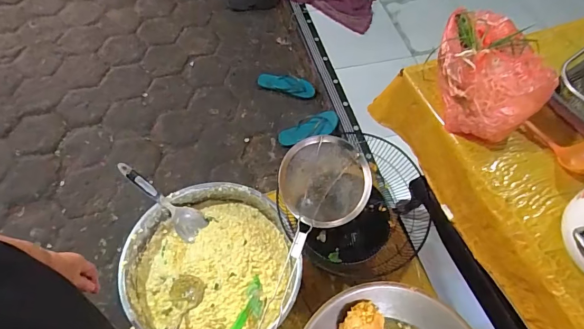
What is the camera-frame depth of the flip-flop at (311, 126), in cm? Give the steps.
Edges: (277, 139), (338, 119)
Actual span parallel to the image plane ≈ 26.2 cm
Span in pixels = √((338 - 277)² + (139 - 119)²) = 64 px
Focal length ≈ 380 px
Distance from the camera = focal length × actual span / span in pixels = 380 × 26.2 / 64 = 155.6 cm
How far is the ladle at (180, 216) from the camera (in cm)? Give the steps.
Edges: (118, 163), (194, 239)
Actual span parallel to the image plane ≈ 25.0 cm
Span in pixels = √((194 - 118)² + (239 - 163)²) = 107 px
Distance from the camera = focal length × actual span / span in pixels = 380 × 25.0 / 107 = 88.8 cm
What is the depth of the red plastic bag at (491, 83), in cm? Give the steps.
Edges: (494, 12), (494, 142)
Actual span parallel to the image plane ≈ 25.4 cm
Span in pixels = 142 - 12 = 130 px
Distance from the camera = focal length × actual span / span in pixels = 380 × 25.4 / 130 = 74.2 cm
